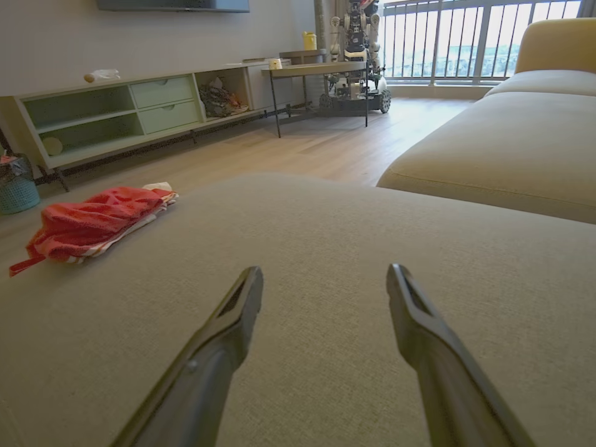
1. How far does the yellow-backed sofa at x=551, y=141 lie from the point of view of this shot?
Around 62.4 cm.
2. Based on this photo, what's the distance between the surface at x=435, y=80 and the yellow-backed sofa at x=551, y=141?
My estimate is 355.2 cm.
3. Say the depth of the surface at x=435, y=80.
About 364.8 cm from the camera.
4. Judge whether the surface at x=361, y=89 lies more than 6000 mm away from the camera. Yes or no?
no
